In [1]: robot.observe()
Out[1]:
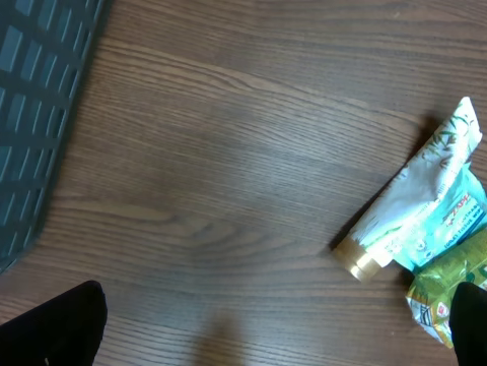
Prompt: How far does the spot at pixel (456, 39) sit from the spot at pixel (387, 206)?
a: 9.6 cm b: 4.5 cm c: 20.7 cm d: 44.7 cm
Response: c

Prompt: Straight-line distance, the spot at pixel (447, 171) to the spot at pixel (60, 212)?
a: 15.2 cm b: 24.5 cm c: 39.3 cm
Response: c

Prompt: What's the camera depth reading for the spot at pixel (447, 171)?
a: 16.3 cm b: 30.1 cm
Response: b

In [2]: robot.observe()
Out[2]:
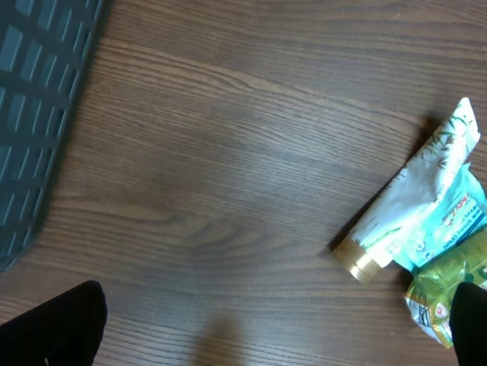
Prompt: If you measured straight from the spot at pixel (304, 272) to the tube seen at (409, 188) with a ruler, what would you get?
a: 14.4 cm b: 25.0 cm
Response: a

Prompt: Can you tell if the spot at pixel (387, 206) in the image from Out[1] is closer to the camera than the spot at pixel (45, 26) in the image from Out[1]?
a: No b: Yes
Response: a

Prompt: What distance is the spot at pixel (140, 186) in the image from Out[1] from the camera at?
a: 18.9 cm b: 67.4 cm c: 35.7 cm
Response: c

